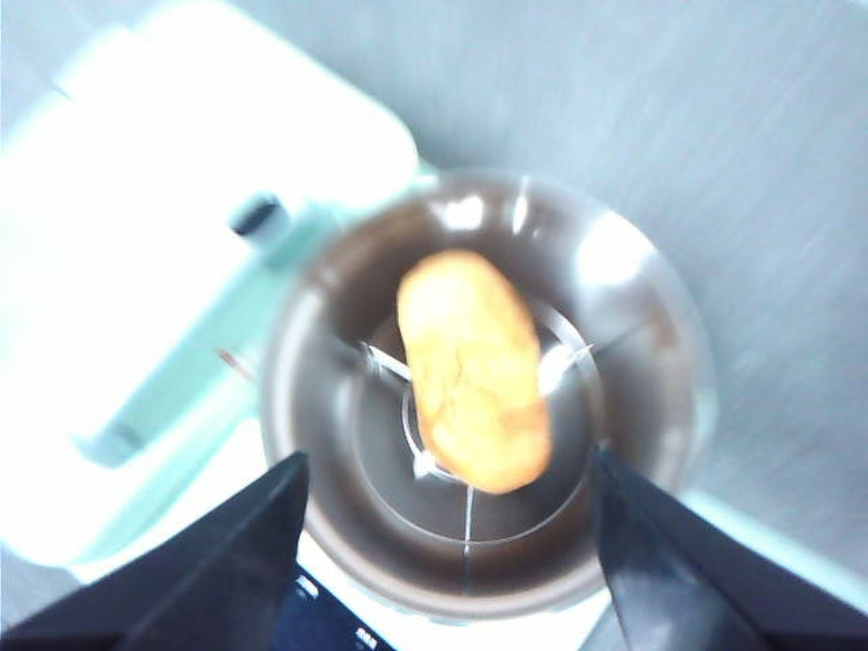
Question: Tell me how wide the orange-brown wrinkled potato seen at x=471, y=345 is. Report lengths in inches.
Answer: Roughly 1.8 inches.

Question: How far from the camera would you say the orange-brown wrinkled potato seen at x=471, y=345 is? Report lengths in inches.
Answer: Roughly 8.6 inches.

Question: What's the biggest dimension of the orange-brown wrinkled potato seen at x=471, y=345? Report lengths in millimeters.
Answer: Roughly 91 millimeters.

